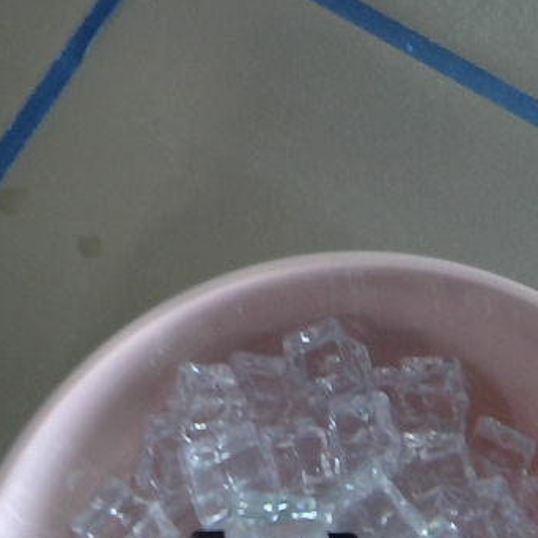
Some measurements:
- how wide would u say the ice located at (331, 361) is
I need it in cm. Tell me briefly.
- About 2.3 centimetres across.
